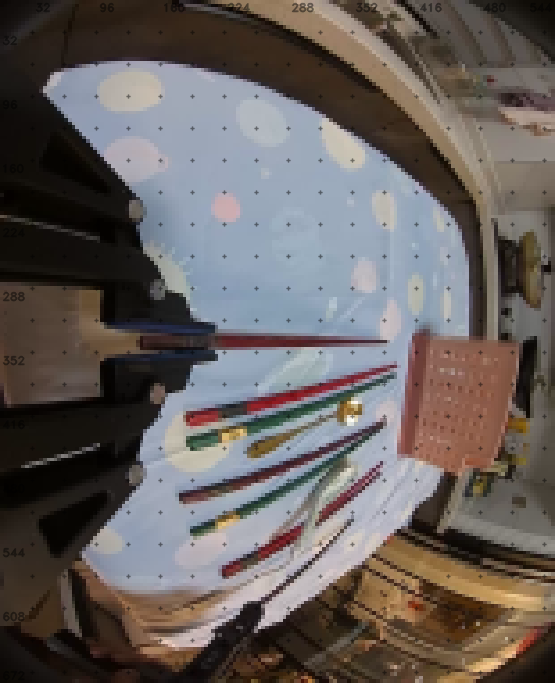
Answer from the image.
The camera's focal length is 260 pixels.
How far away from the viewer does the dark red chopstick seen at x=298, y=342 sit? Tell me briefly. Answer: Its depth is about 18.7 centimeters.
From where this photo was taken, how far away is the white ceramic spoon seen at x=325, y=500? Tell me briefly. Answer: 23.6 centimeters or so.
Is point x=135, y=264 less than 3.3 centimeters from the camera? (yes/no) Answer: no
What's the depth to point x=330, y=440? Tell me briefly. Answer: Approximately 22.9 centimeters.
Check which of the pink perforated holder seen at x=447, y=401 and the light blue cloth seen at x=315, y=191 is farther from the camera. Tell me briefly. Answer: It would be the pink perforated holder.
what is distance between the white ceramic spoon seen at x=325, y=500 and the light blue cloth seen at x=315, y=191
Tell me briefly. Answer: I'd say 29.1 centimeters.
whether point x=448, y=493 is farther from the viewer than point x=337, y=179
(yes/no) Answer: yes
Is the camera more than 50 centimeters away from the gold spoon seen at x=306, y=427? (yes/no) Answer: no
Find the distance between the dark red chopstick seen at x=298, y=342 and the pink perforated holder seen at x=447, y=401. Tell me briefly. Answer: That's roughly 22.8 centimeters.
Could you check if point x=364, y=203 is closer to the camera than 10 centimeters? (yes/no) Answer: no
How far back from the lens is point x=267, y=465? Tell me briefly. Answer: Somewhere near 18.8 centimeters.
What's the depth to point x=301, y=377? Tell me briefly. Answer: Roughly 19.7 centimeters.
